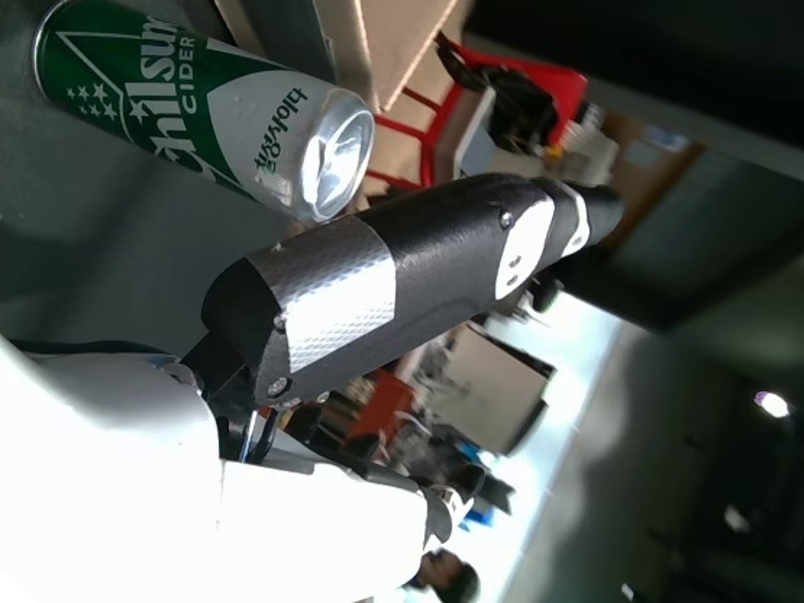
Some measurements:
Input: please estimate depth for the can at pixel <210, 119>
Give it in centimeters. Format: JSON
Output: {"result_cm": 20.2}
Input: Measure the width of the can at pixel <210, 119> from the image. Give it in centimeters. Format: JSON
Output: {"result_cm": 4.8}
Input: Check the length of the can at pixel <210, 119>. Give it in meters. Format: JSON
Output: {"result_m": 0.139}
